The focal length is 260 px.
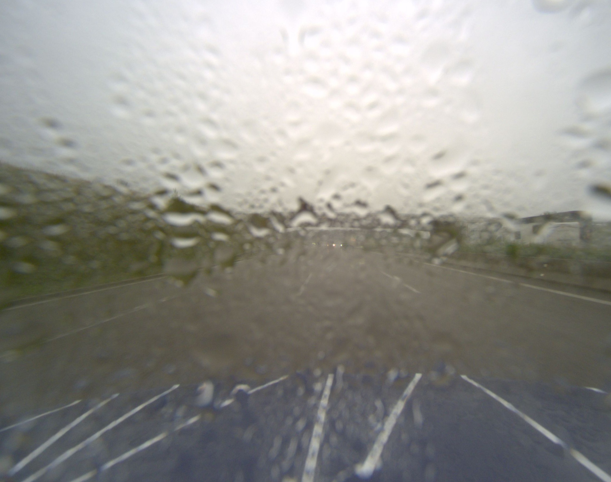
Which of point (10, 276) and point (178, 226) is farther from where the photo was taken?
point (178, 226)

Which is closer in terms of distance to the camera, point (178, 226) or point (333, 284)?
point (333, 284)

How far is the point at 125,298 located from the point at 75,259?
967 centimetres

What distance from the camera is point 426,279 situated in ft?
35.7

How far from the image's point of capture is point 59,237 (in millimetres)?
16349

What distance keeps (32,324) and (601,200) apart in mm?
30846

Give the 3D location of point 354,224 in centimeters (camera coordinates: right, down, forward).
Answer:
(1328, -447, 6742)

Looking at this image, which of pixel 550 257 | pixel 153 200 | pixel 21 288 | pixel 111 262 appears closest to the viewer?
pixel 550 257

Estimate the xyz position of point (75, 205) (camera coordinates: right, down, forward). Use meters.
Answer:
(-17.49, -2.72, 21.97)

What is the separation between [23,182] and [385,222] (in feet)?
201

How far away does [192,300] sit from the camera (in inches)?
335

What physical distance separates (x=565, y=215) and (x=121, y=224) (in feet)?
116

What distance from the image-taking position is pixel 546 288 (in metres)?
7.98

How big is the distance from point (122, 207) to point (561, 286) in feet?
108

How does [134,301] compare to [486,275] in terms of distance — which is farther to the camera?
[486,275]

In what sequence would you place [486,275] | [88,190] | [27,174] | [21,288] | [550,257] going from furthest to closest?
1. [88,190]
2. [27,174]
3. [21,288]
4. [486,275]
5. [550,257]

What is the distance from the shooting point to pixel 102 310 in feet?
25.2

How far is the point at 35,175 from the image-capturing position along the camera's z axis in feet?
75.9

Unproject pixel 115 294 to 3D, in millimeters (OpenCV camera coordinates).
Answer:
(-6765, 1952, 10090)

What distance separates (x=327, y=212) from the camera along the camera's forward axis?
67442 mm

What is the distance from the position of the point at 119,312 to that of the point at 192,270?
11247 mm

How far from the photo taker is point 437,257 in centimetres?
1764

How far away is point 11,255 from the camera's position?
1323 cm
